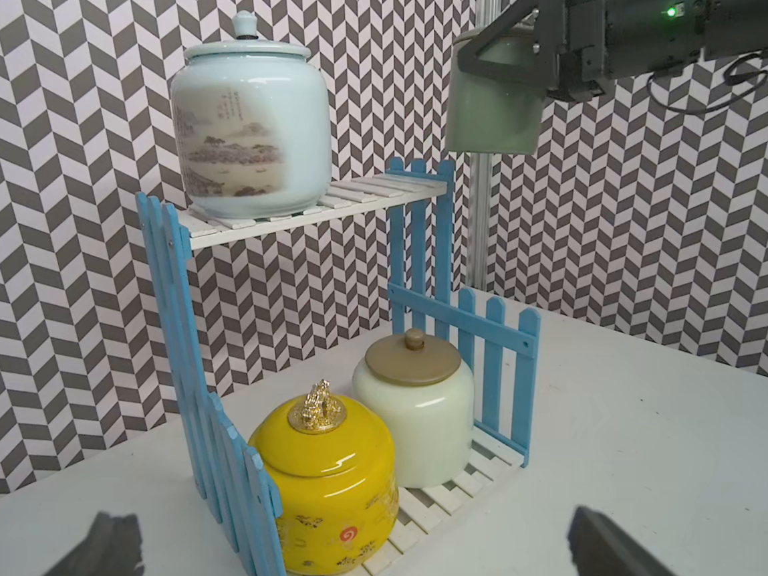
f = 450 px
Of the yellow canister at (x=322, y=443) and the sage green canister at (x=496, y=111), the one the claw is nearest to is the yellow canister.
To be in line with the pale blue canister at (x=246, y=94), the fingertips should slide six centimetres to the left.
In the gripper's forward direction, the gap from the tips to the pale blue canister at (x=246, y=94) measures twenty-seven centimetres.
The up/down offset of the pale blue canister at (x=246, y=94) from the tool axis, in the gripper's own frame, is five centimetres up.
